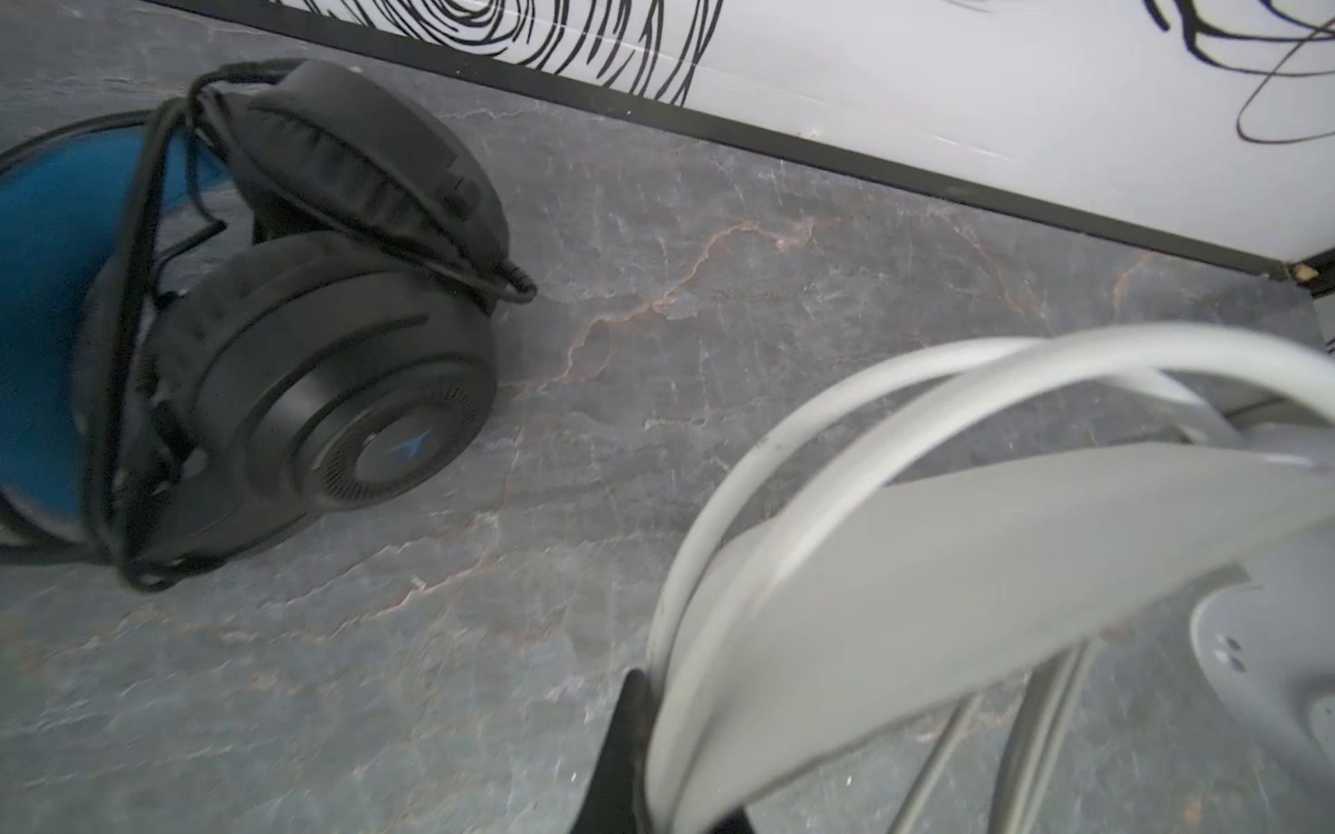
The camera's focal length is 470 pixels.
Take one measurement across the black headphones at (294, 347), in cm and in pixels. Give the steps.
Actual size ≈ 16.7 cm
Opposite edges: (225, 560), (379, 86)
Size in pixels = √((379 − 225)² + (560 − 86)²) = 498 px
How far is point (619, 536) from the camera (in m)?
0.236
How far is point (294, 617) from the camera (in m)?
0.199
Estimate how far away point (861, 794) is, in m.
0.233
